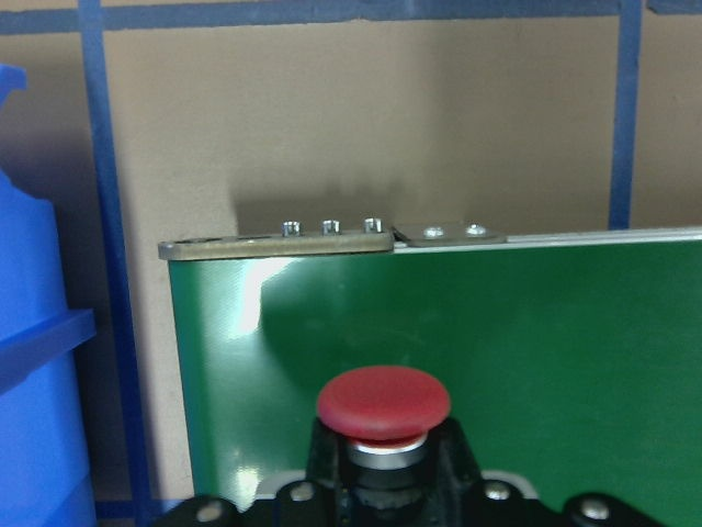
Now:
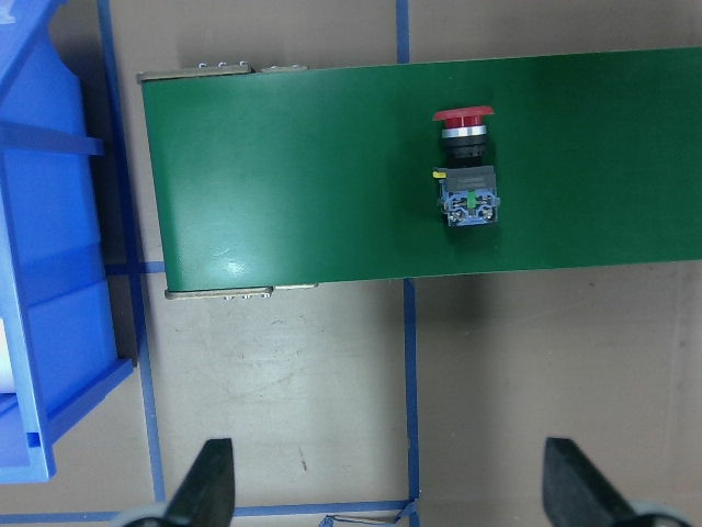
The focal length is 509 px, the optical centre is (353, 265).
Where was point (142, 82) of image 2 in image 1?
[168, 261]
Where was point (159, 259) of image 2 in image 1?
[186, 496]
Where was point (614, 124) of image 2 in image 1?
out of view
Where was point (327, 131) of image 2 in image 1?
[536, 357]
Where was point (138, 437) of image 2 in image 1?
out of view
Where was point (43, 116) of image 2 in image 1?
out of view
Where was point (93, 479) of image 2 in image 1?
out of view
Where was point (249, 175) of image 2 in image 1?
hidden
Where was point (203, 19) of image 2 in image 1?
[273, 105]
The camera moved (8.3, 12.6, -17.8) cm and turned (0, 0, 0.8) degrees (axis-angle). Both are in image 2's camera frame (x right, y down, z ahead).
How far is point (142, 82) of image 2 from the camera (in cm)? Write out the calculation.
Match in image 1: (168, 261)
Lens distortion: small
Without the rotation = (168, 261) rotated by (0, 0, -0.8) degrees = (168, 264)
Shift in y = 264 - 82 = 182 px
Pixels from centre = 264 - 265 = -1 px
Depth = (focal length × move down - pixels from centre × move ahead) / shift = (509 × 12.6 - (-1) × (-17.8)) / 182 = (6413.4 - 17.8) / 182 = 6395.6 / 182 = 35.1 cm
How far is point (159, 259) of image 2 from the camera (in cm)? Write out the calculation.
Match in image 1: (186, 496)
Lens distortion: small
Without the rotation = (186, 496) rotated by (0, 0, -0.8) degrees = (189, 498)
Shift in y = 498 - 259 = 239 px
Pixels from centre = 498 - 265 = 233 px
Depth = (focal length × move down - pixels from centre × move ahead) / shift = (509 × 12.6 - 233 × (-17.8)) / 239 = (6413.4 - (-4147.4)) / 239 = 10560.8 / 239 = 44.2 cm
